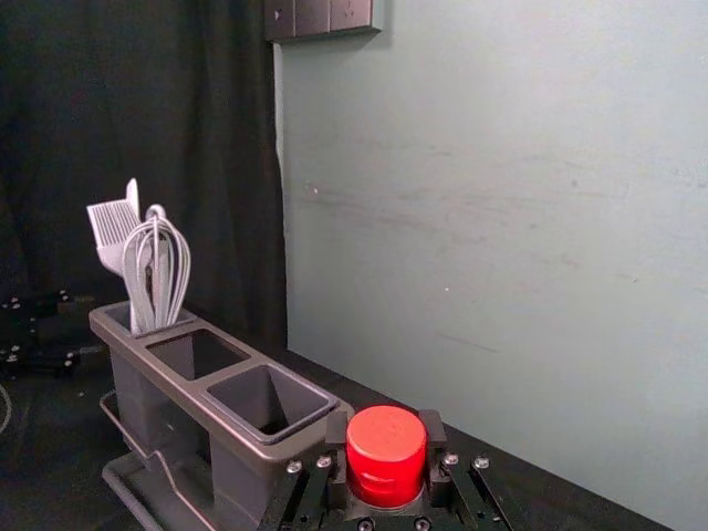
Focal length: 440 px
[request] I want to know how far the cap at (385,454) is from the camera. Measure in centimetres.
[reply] 12.6 cm
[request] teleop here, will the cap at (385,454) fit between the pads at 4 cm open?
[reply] yes
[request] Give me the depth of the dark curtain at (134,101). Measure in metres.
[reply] 0.793 m
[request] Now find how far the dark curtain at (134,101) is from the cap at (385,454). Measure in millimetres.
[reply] 862 mm
